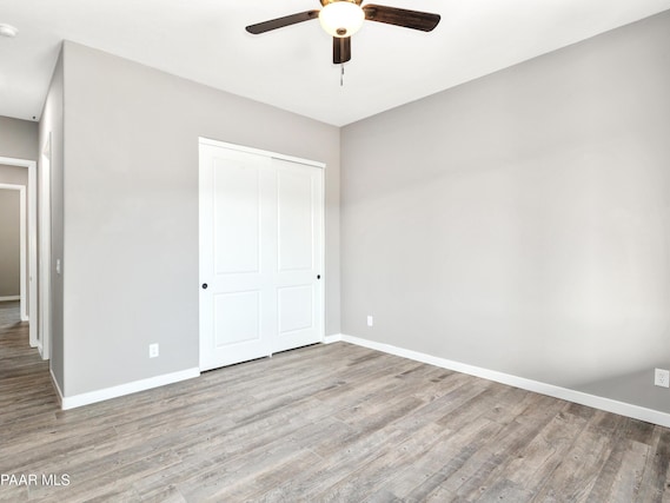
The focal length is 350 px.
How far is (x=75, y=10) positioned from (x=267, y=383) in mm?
3216

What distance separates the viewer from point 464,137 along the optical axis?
3.52m

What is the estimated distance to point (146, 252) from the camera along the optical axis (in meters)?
3.09

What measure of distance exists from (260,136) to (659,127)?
136 inches

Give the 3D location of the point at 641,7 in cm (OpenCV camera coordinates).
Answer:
(209, -166, 244)

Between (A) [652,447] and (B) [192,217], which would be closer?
(A) [652,447]

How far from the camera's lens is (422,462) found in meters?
2.07

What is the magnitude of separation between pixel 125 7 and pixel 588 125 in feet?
11.5

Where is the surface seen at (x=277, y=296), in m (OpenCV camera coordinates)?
(-0.69, 0.53, 4.15)

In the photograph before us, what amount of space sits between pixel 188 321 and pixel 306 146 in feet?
8.11

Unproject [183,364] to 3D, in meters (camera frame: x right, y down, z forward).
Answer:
(-1.45, 1.07, 3.32)

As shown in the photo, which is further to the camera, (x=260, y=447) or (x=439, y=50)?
(x=439, y=50)

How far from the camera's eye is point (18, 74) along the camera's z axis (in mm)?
3217

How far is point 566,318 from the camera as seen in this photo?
2.91m

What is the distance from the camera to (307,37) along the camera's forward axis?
2.73m

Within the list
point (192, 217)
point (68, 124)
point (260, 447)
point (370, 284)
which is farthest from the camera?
point (370, 284)

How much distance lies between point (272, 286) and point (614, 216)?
324cm

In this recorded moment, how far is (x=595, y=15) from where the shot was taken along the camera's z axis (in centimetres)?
252

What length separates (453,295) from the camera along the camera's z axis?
3.63 metres

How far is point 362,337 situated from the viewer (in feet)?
14.9

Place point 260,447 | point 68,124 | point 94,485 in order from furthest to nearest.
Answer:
point 68,124, point 260,447, point 94,485

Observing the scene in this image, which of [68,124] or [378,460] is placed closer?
[378,460]

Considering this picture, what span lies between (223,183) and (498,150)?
8.90 ft
